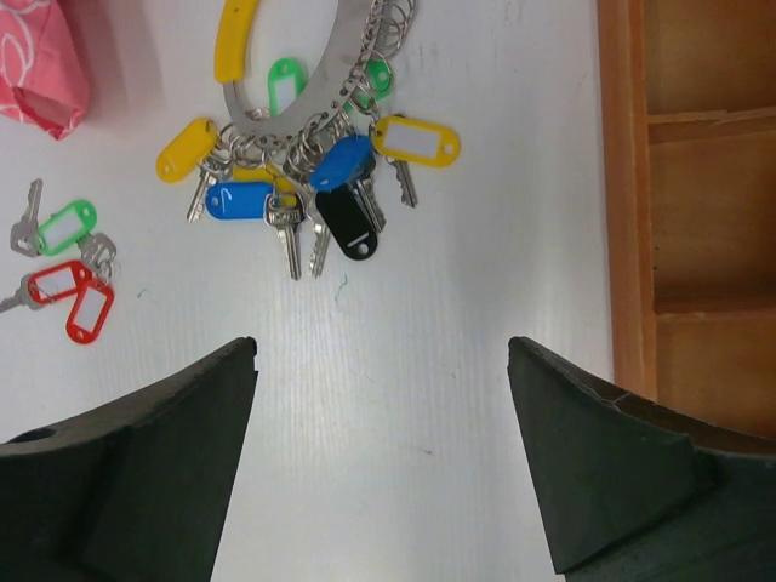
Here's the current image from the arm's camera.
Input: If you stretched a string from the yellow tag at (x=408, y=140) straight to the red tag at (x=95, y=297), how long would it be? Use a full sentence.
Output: distance from the yellow tag at (x=408, y=140) to the red tag at (x=95, y=297) is roughly 229 millimetres
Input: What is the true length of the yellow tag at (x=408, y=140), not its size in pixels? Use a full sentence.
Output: Judging from the image, the yellow tag at (x=408, y=140) is about 50 millimetres long.
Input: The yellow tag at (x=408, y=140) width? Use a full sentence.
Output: The real width of the yellow tag at (x=408, y=140) is roughly 22 millimetres.
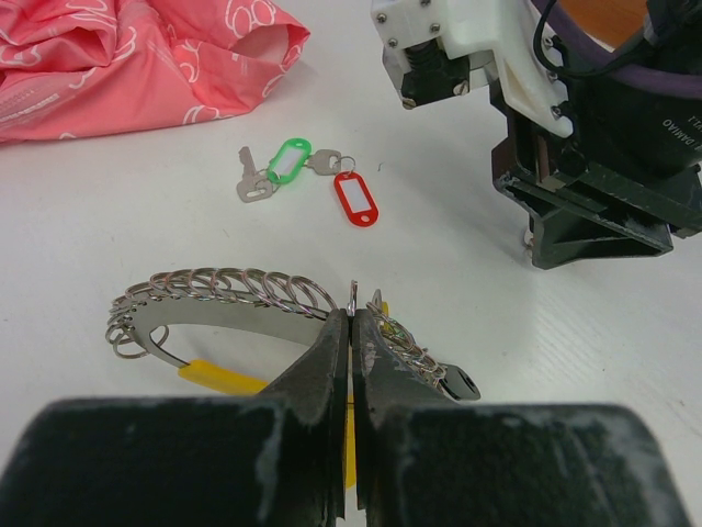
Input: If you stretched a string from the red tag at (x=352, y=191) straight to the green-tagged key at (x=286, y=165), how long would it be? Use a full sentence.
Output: distance from the red tag at (x=352, y=191) to the green-tagged key at (x=286, y=165) is roughly 53 millimetres
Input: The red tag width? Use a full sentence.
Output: The real width of the red tag is roughly 22 millimetres.
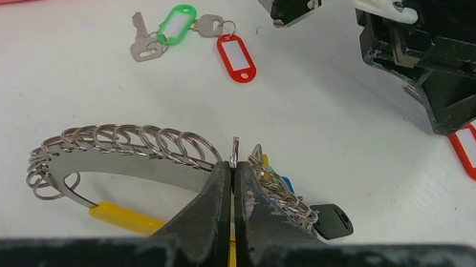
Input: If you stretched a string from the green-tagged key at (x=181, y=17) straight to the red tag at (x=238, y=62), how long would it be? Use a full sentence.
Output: distance from the green-tagged key at (x=181, y=17) to the red tag at (x=238, y=62) is roughly 66 millimetres
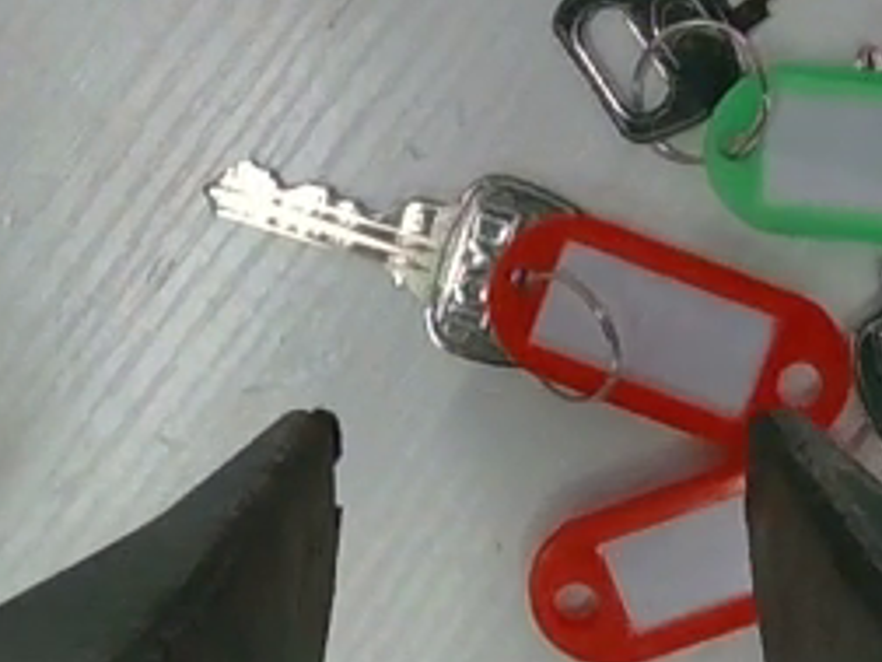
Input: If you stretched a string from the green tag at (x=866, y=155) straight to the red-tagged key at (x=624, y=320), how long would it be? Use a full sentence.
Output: distance from the green tag at (x=866, y=155) to the red-tagged key at (x=624, y=320) is roughly 37 millimetres
